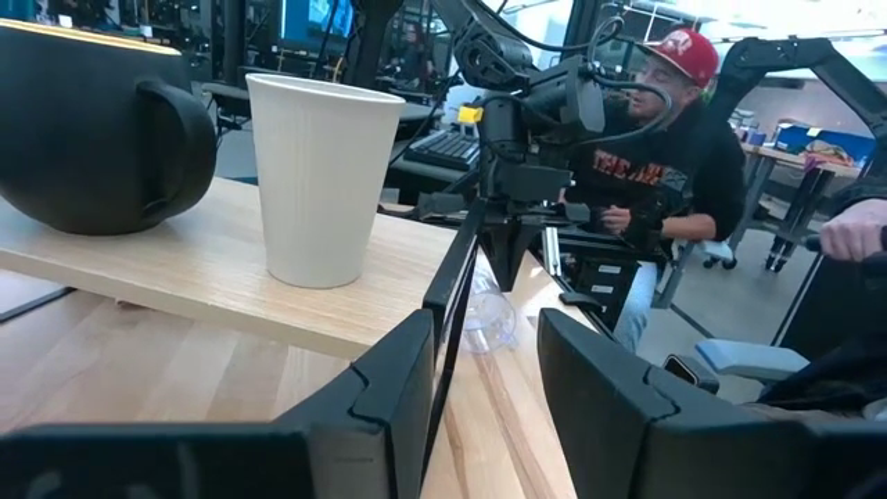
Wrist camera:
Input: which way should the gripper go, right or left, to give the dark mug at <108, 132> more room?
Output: Right
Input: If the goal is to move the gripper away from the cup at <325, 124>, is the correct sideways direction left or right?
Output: Right
